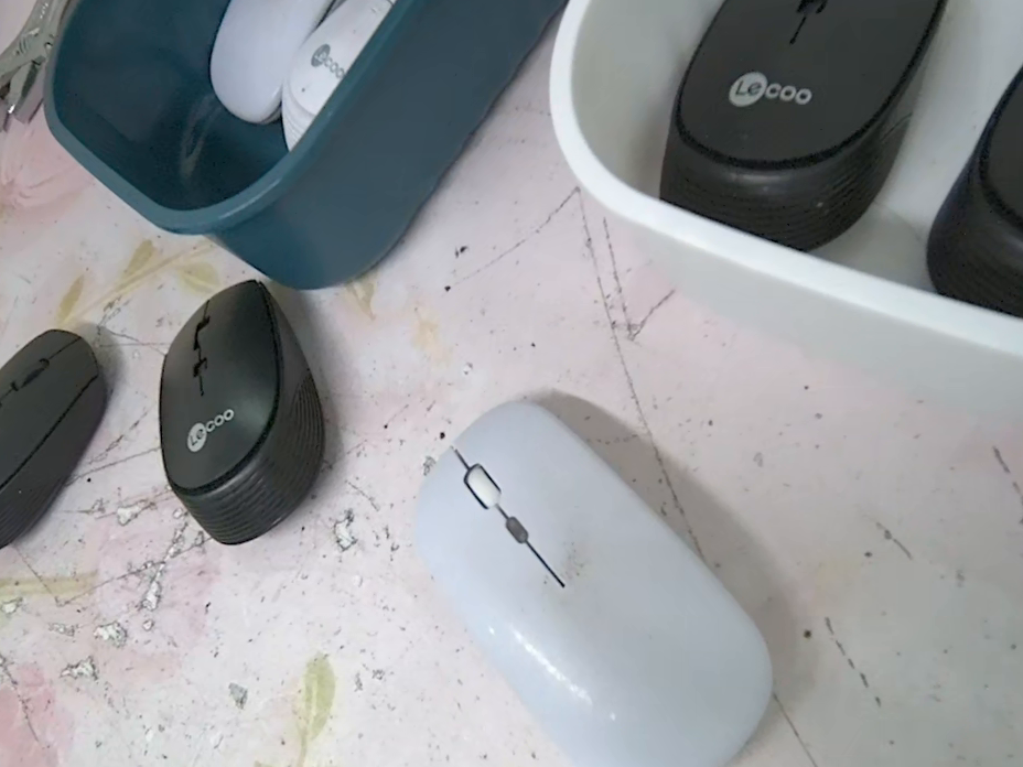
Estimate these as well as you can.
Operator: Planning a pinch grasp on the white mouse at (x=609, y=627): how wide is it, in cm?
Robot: approximately 5.5 cm
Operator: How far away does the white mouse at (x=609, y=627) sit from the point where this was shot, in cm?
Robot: approximately 18.2 cm
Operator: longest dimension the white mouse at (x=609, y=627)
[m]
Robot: approximately 0.107 m
